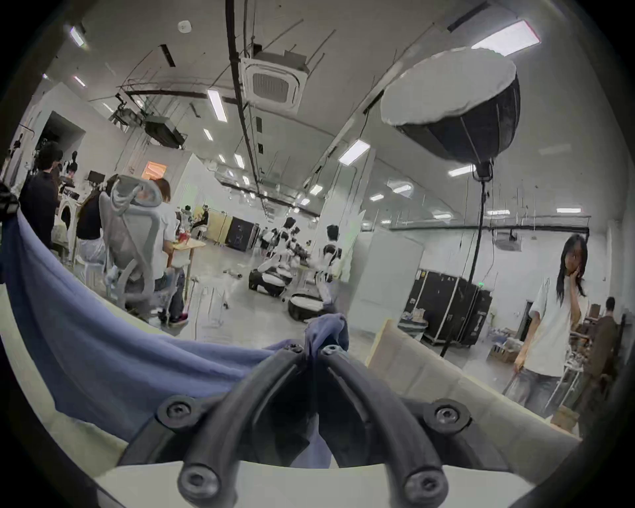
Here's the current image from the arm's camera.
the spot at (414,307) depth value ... 3.816m
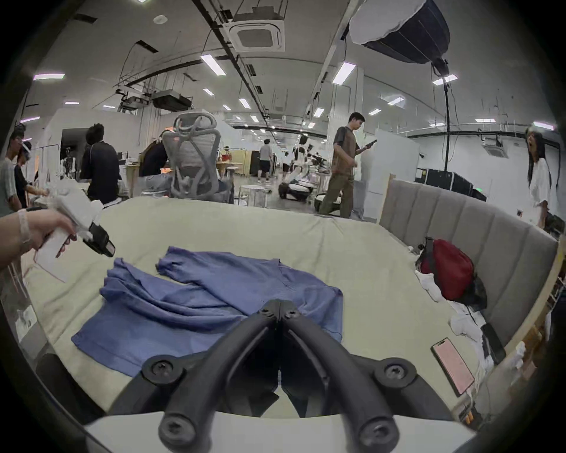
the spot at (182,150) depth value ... 1.076m
